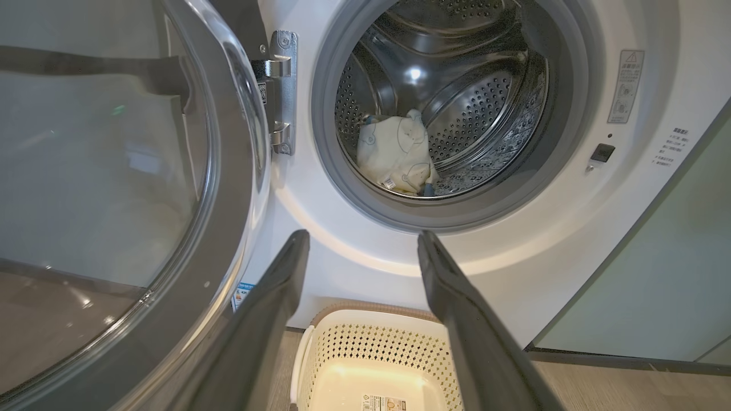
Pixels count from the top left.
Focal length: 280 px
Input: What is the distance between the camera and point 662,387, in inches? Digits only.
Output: 23.3
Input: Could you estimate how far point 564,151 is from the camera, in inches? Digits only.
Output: 13.3
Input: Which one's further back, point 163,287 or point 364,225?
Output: point 364,225
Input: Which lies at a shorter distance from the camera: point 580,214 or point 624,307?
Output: point 580,214
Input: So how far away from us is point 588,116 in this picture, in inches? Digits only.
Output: 12.3
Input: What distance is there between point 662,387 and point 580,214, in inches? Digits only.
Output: 24.0
